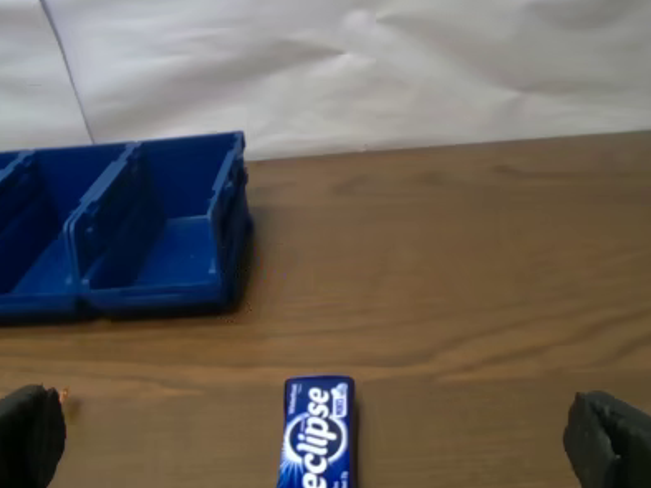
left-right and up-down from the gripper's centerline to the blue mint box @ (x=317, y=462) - Left: 0.1 inches and down: 5.7 inches.
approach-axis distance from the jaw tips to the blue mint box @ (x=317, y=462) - 3.9 inches.
